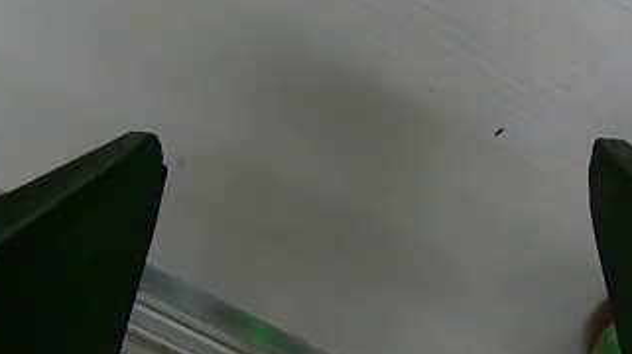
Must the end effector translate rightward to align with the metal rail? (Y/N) N
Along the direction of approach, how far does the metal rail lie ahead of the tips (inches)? 1.3 inches
